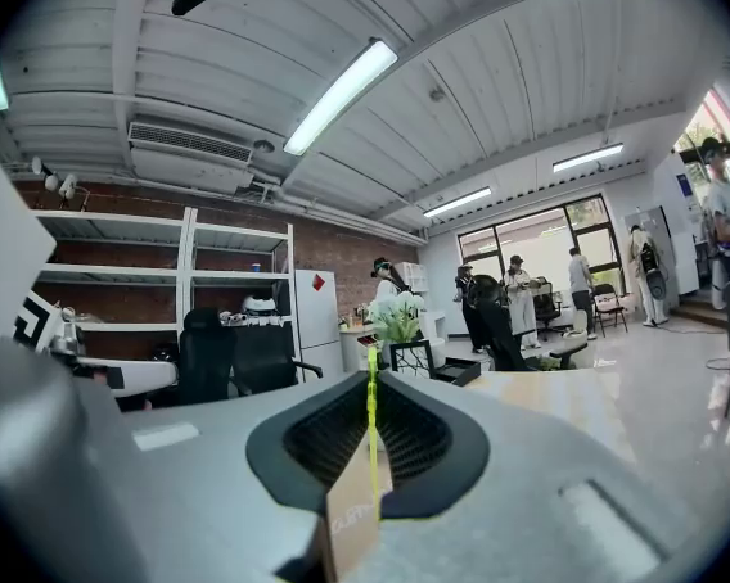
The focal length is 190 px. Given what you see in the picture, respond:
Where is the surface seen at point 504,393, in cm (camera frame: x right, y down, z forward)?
(33.9, 26.0, 38.8)

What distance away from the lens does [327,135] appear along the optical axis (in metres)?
1.524

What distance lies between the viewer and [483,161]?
7.016 ft

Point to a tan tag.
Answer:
(350, 518)

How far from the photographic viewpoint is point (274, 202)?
7.423 ft

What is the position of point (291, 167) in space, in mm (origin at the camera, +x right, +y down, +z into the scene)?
(-962, -1562, 2123)

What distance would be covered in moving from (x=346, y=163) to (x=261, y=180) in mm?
1094

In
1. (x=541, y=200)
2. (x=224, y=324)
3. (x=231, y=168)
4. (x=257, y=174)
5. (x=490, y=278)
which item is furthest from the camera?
(x=541, y=200)

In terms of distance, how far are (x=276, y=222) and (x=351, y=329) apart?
1.873 meters

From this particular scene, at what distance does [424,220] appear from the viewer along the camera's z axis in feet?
13.687

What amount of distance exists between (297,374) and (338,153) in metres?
2.481

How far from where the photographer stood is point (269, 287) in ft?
7.505

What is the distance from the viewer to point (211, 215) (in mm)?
1914

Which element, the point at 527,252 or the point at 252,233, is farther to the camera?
the point at 527,252

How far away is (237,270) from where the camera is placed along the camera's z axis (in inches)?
81.86

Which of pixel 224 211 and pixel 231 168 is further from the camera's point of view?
pixel 224 211

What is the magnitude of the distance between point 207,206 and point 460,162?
342.3cm

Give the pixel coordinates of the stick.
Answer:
(372, 423)

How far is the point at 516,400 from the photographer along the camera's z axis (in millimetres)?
346
